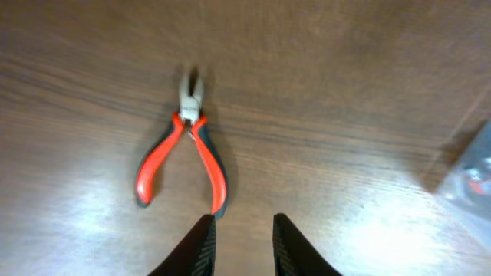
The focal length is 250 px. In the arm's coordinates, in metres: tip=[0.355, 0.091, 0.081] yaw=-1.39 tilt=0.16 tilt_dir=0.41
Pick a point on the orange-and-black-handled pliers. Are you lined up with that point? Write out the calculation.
Orange-and-black-handled pliers: at (189, 93)
Where the gripper would land: (249, 145)
Error right in the image ≈ -0.043 m
Error up in the image ≈ 0.038 m
Image right, in the arm's axes = (cos(yaw), sin(yaw)) = (cos(-1.39), sin(-1.39)) = (0.180, -0.984)
Image up, in the arm's axes = (-sin(yaw), cos(yaw)) = (0.984, 0.180)
Move = error right * image right + error up * image up = -0.043 * (0.180, -0.984) + 0.038 * (0.984, 0.180) = (0.030, 0.049) m
Target = tip + move = (0.355, 0.091) + (0.030, 0.049) = (0.385, 0.140) m
Length of the move = sqrt(0.030^2 + 0.049^2) = 0.057 m
Lined up (within 0.02 m)? 0.057 >= 0.02, so no
